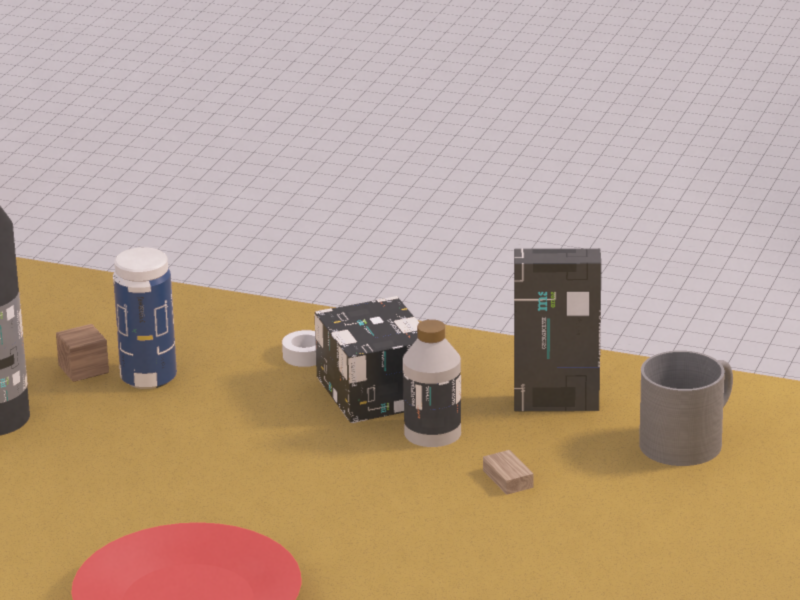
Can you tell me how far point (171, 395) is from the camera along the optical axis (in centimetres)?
324.1

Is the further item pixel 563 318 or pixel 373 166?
pixel 373 166

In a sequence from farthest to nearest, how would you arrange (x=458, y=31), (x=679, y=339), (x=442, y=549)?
(x=458, y=31) → (x=679, y=339) → (x=442, y=549)

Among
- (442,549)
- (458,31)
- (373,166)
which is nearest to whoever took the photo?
(442,549)

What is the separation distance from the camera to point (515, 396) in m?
3.185

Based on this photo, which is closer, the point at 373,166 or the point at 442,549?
the point at 442,549

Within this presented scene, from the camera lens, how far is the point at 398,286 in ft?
16.715

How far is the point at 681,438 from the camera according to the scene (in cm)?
306.8

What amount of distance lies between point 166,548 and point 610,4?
138.04 inches

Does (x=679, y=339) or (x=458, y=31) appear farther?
(x=458, y=31)

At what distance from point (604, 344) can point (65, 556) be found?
2068mm

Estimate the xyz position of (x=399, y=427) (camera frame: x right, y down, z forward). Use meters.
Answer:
(-0.001, 0.139, 3.168)

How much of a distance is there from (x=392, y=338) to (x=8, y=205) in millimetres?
2369

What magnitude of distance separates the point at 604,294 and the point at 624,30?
3.983ft

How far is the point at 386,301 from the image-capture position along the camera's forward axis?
10.666 feet

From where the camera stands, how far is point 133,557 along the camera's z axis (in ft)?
9.581

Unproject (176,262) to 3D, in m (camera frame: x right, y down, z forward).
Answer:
(-0.400, -0.067, 5.194)

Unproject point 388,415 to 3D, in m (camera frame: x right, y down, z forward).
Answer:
(-0.013, 0.127, 3.190)

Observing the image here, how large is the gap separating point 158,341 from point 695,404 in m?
0.608

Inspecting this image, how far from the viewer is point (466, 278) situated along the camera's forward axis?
5117 mm

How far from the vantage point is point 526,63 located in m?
5.975

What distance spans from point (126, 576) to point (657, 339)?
213.6cm

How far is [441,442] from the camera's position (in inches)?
123.15
